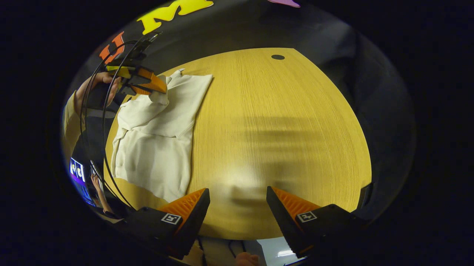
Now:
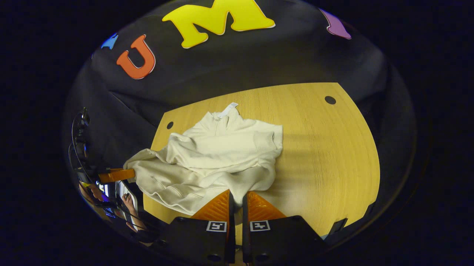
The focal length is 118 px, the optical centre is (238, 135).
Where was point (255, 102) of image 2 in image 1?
[198, 66]
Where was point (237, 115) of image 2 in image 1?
[178, 75]
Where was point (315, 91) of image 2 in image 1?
[263, 52]
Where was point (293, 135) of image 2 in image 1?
[222, 82]
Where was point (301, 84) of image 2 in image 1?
[251, 49]
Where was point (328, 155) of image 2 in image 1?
[262, 97]
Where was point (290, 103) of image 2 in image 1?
[231, 61]
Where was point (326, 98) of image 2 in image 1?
[273, 56]
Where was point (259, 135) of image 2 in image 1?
[187, 87]
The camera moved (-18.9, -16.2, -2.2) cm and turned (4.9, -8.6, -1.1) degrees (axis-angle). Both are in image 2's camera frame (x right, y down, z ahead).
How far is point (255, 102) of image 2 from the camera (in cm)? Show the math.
Same point in image 1: (198, 66)
Lens distortion: too large to triangulate
Depth by eye ≈ 52.2 cm
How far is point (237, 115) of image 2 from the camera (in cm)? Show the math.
Same point in image 1: (178, 75)
Lens distortion: too large to triangulate
Depth by eye ≈ 49.2 cm
